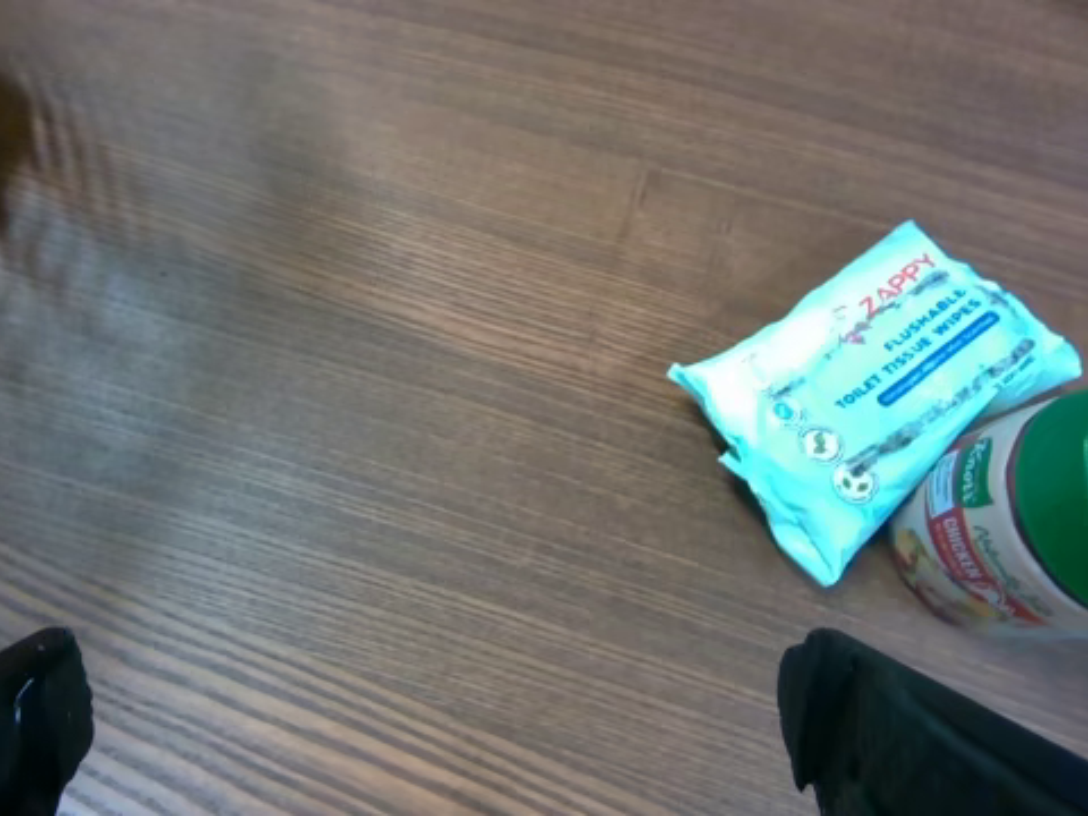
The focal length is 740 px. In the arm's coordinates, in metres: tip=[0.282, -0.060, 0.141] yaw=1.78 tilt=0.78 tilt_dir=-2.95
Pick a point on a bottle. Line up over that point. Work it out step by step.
Bottle: pixel (1030, 524)
Where the gripper would land: (432, 663)
Offset right in the picture ≈ 0.156 m
Offset up in the picture ≈ 0.035 m
Picture right, in the arm's axes = (cos(yaw), sin(yaw)) = (cos(1.78), sin(1.78)) = (-0.208, 0.978)
Picture up, in the arm's axes = (-sin(yaw), cos(yaw)) = (-0.978, -0.208)
Move = offset right * picture right + offset up * picture up = 0.156 * (-0.208, 0.978) + 0.035 * (-0.978, -0.208) = (-0.067, 0.145) m
Target = tip + move = (0.282, -0.060) + (-0.067, 0.145) = (0.215, 0.085) m
Length of the move = sqrt((-0.067)^2 + 0.145^2) = 0.160 m
Lined up already (within 0.02 m)? 0.160 >= 0.02, so no
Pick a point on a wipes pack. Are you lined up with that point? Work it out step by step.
Wipes pack: pixel (910, 350)
Where the gripper would land: (432, 663)
Offset right in the picture ≈ 0.158 m
Offset up in the picture ≈ 0.099 m
Picture right, in the arm's axes = (cos(yaw), sin(yaw)) = (cos(1.78), sin(1.78)) = (-0.208, 0.978)
Picture up, in the arm's axes = (-sin(yaw), cos(yaw)) = (-0.978, -0.208)
Move = offset right * picture right + offset up * picture up = 0.158 * (-0.208, 0.978) + 0.099 * (-0.978, -0.208) = (-0.130, 0.134) m
Target = tip + move = (0.282, -0.060) + (-0.130, 0.134) = (0.152, 0.074) m
Length of the move = sqrt((-0.130)^2 + 0.134^2) = 0.187 m
Lined up (within 0.02 m)? 0.187 >= 0.02, so no
